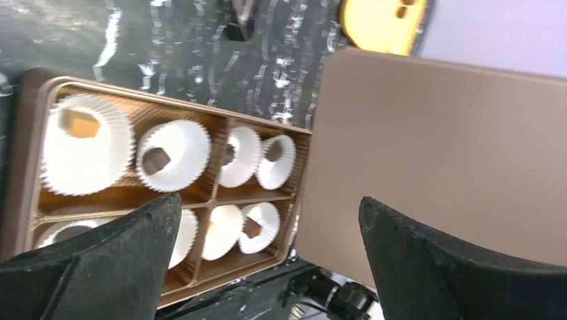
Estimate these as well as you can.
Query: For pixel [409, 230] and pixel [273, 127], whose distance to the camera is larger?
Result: pixel [273, 127]
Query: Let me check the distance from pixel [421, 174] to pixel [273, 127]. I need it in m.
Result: about 0.198 m
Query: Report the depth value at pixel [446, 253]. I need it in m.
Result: about 0.076 m
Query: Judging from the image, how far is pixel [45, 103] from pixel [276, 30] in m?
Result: about 0.280 m
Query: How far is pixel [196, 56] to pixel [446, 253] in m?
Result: about 0.294 m
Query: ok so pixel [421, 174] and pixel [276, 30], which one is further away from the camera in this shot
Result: pixel [276, 30]
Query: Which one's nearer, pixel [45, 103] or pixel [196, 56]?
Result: pixel [45, 103]
